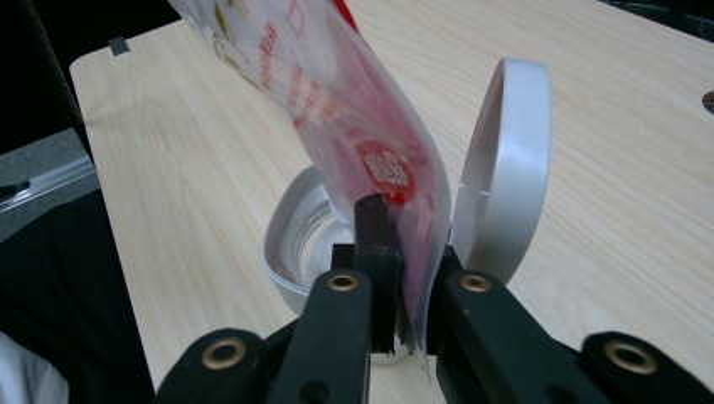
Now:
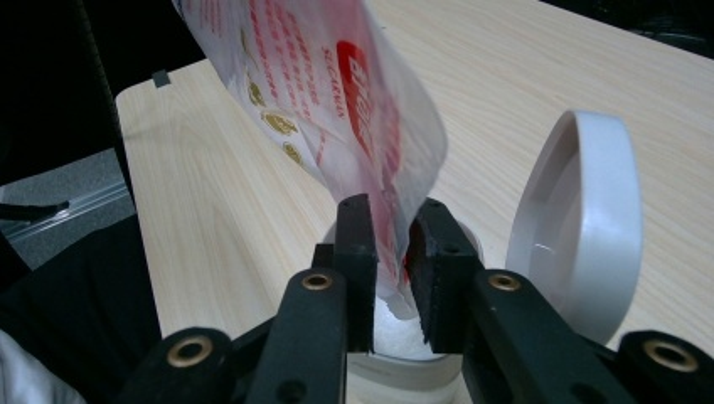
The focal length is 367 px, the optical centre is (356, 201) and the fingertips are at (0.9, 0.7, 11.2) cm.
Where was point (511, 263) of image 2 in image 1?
[459, 211]
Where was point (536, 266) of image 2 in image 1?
[481, 214]
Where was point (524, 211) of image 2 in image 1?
[472, 162]
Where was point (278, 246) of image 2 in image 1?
[245, 212]
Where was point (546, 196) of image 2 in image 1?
[491, 146]
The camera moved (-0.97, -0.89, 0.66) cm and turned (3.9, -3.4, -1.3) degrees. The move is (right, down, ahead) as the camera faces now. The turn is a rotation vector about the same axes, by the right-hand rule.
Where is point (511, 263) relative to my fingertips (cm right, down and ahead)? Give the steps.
In image 1: (459, 211)
Lens distortion: small
With the camera's turn undone = (459, 211) rotated by (-3.9, 3.4, 1.3) degrees = (483, 239)
Shift in x = 483 - 511 = -28 px
Pixels from centre = 483 - 356 = 127 px
Depth = (focal length * move right - pixels from centre * move ahead) / shift = (367 * (-0.97) - 127 * 0.66) / (-28) = (-355.99 - 83.82) / (-28) = -439.81 / (-28) = 15.7 cm
Right of the camera = (x - centre x) * depth / focal length = (511 - 356) * 15.7 / 367 = 6.6 cm
Down from the camera = (y - centre y) * depth / focal length = (263 - 201) * 15.7 / 367 = 2.7 cm
Offset = (right, down, depth) - fingertips = (6.6, 2.7, 15.7) - (0.9, 0.7, 11.2) = (5.7, 2.0, 4.5) cm
Would the fingertips close on that exact spot? no
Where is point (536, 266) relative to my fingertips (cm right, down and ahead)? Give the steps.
In image 1: (481, 214)
Lens distortion: small
With the camera's turn undone = (481, 214) rotated by (-3.9, 3.4, 1.3) degrees = (506, 243)
Shift in x = 506 - 536 = -30 px
Pixels from centre = 506 - 356 = 150 px
Depth = (focal length * move right - pixels from centre * move ahead) / shift = (367 * (-0.97) - 150 * 0.66) / (-30) = (-355.99 - 99) / (-30) = -454.99 / (-30) = 15.2 cm
Right of the camera = (x - centre x) * depth / focal length = (536 - 356) * 15.2 / 367 = 7.5 cm
Down from the camera = (y - centre y) * depth / focal length = (266 - 201) * 15.2 / 367 = 2.7 cm
Offset = (right, down, depth) - fingertips = (7.5, 2.7, 15.2) - (0.9, 0.7, 11.2) = (6.6, 2.0, 4.0) cm
Would the fingertips close on that exact spot? no
